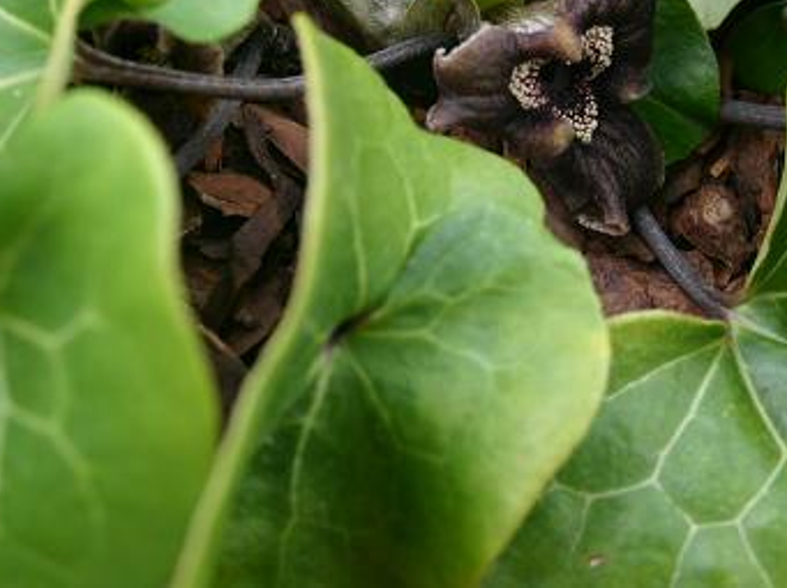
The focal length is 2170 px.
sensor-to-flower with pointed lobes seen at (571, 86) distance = 11.2 inches
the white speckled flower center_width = 0.5 inches
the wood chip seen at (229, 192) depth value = 11.5 inches
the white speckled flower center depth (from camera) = 11.2 inches
